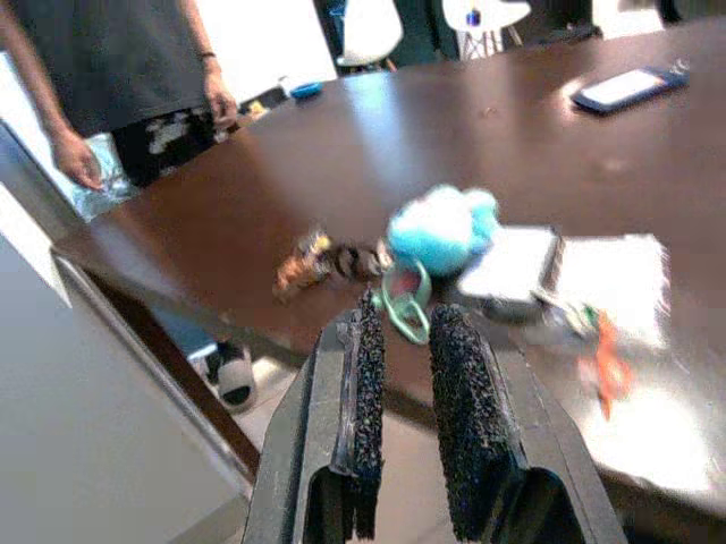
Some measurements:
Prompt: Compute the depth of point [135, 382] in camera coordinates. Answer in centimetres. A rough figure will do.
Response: 85 centimetres

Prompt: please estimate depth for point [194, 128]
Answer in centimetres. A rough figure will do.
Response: 106 centimetres

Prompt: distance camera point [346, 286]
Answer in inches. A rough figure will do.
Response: 14 inches

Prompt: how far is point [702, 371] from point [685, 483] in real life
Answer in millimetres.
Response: 55 millimetres

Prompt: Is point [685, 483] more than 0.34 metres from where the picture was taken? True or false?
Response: false

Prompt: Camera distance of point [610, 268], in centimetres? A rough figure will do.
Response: 27 centimetres

